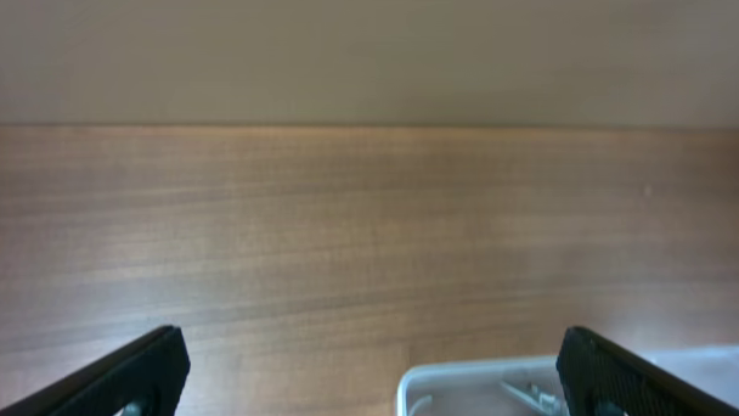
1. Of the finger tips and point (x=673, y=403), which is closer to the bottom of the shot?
Point (x=673, y=403) is nearer the bottom of the shot than the finger tips.
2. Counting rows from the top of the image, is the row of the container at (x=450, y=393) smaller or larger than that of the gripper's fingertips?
The row number is larger for the container at (x=450, y=393).
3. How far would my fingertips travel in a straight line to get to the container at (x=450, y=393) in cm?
Something like 33.4 cm.
